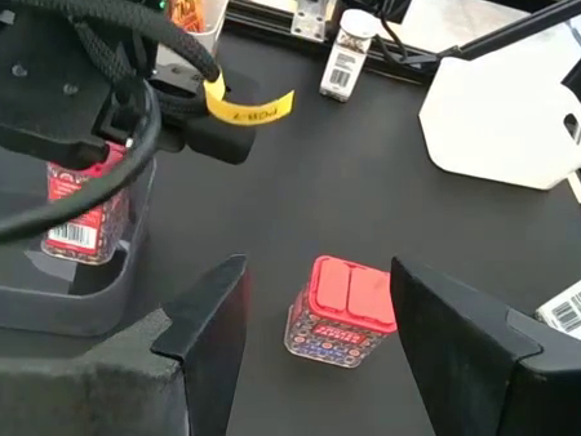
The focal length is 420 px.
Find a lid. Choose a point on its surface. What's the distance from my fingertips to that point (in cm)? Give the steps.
Where the fingertips would meet: at (319, 281), depth ≈ 11.0 cm
Lid: at (350, 299), depth ≈ 28.7 cm
Forward = object depth - fingertip depth = 28.7 - 11.0 = 17.7 cm
Right of the fingertips ≈ 3.8 cm
Down from the fingertips ≈ 4.4 cm
Distance = sqrt(forward^2 + right^2 + down^2) = sqrt(17.7^2 + 3.8^2 + 4.4^2) = 18.6 cm
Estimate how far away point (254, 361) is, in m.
0.329
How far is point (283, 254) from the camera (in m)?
0.398
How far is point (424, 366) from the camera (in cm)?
8.7
